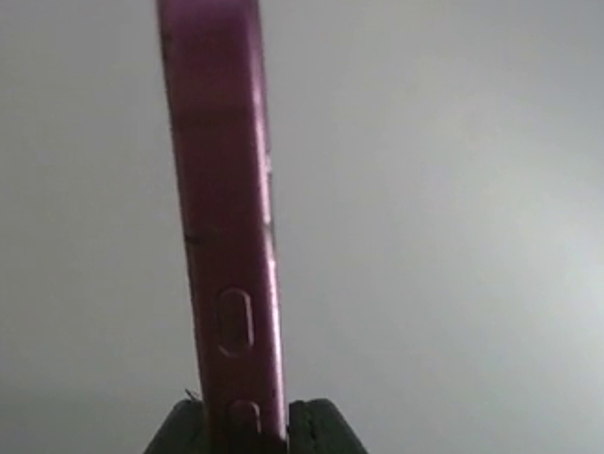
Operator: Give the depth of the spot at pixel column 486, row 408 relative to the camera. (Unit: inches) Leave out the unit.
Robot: 31.2
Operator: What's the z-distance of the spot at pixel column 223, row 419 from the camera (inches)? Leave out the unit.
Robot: 3.0
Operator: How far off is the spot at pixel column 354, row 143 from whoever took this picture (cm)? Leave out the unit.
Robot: 74.2
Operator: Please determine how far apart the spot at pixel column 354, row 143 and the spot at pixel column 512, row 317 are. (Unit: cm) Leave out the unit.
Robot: 24.8
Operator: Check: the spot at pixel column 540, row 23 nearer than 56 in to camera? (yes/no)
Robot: yes
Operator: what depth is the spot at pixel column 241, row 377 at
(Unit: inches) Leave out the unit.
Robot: 2.9
